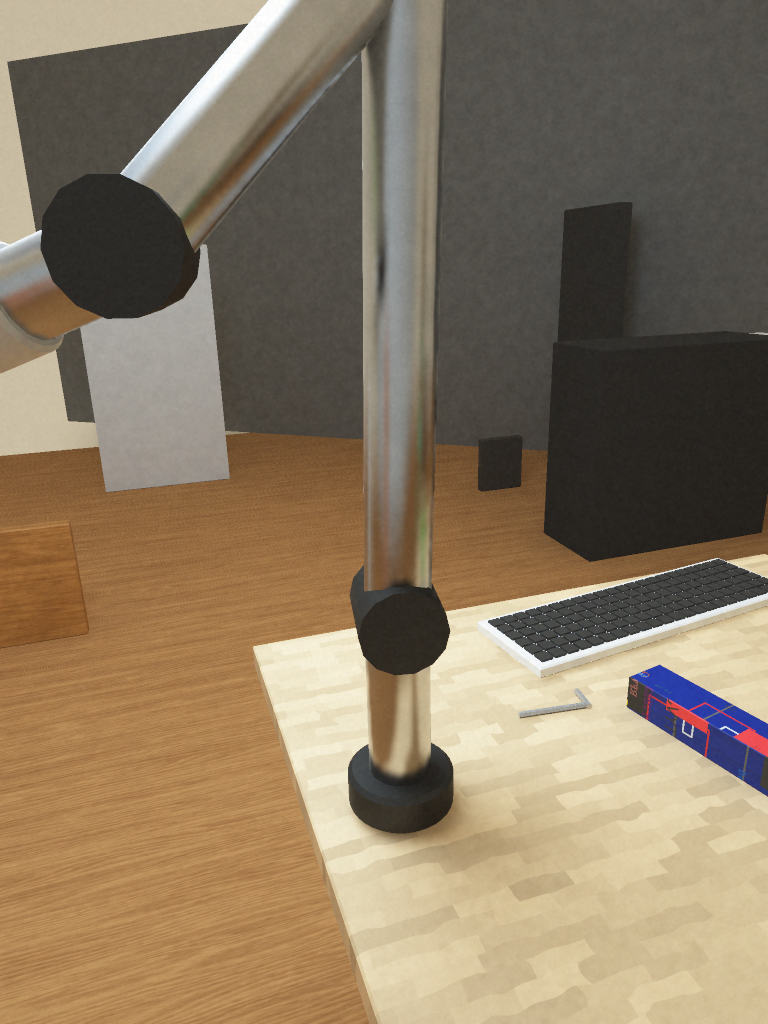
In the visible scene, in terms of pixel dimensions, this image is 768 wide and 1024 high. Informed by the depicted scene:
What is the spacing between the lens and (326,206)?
14.651 feet

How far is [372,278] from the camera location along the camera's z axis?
0.479 metres

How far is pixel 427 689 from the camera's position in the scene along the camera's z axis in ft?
1.926

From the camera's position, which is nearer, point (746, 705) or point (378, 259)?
point (378, 259)

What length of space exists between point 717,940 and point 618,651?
0.388 metres

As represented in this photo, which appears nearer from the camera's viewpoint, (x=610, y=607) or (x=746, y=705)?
(x=746, y=705)

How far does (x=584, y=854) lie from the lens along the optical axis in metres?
0.572

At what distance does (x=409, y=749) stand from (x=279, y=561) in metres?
2.332

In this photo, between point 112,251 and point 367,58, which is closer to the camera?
point 112,251

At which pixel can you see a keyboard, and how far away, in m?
(625, 615), 0.918 m

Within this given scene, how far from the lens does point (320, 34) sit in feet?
1.302

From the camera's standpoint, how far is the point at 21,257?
0.387m

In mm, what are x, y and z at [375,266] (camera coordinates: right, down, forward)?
(-6, -162, 475)

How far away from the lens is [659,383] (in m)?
2.648

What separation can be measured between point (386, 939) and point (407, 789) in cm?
11.7

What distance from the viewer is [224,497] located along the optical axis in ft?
12.170

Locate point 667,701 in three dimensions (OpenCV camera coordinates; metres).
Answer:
(0.279, 0.187, 0.707)

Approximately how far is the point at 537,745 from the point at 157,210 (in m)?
0.575
